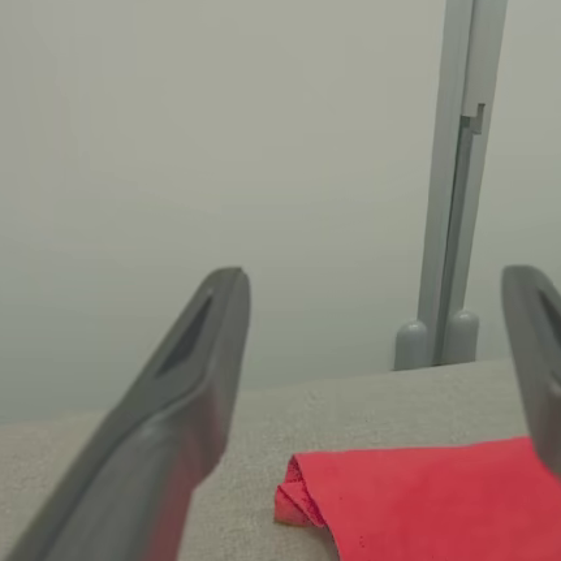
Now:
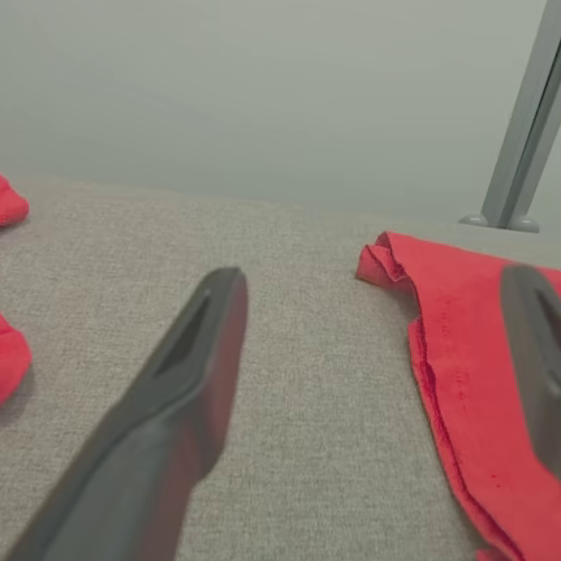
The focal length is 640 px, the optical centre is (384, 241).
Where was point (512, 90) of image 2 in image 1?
[420, 201]
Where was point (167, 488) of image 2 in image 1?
on the gripper
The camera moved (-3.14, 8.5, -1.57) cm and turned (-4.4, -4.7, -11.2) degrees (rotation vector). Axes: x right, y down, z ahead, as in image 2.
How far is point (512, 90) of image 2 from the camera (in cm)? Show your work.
Same point in image 1: (420, 201)
Lens distortion: small
With the camera's turn undone = (420, 201) rotated by (4.4, 4.7, 11.2) degrees = (485, 164)
Disparity in y = 164 - 90 = 74 px
Pixels from centre = 164 - 241 = -77 px
Depth = (focal length * move down - pixels from centre * move ahead) / disparity = (640 * 8.5 - (-77) * (-1.57)) / 74 = (5440 - 120.89) / 74 = 5319.11 / 74 = 71.9 cm
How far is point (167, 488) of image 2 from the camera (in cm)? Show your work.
Same point in image 1: it moves with the camera, so can't triangulate
Estimated depth ≈ 7.2 cm
